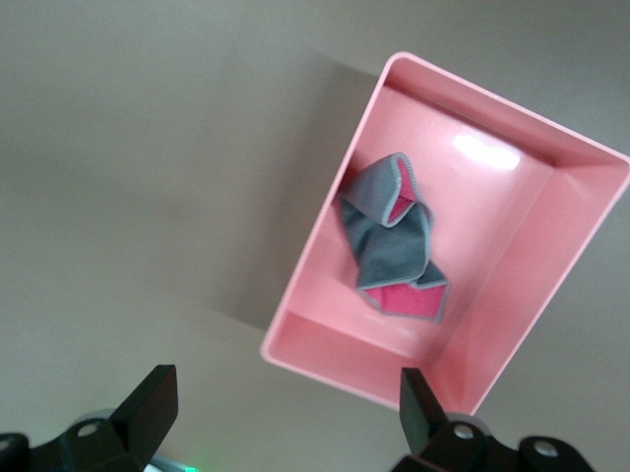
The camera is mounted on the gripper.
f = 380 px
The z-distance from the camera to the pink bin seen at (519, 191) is 16.9 inches.
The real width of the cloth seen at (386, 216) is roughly 3.6 inches.
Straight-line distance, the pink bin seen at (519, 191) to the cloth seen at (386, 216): 6.9 inches.
